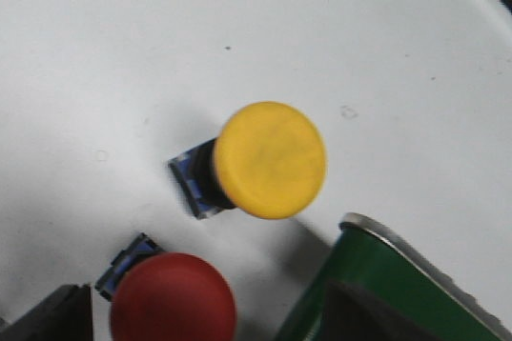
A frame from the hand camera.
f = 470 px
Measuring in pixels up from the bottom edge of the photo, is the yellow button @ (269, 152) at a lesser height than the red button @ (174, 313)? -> no
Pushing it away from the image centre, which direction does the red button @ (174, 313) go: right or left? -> left
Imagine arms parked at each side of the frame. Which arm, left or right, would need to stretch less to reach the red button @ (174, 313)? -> left
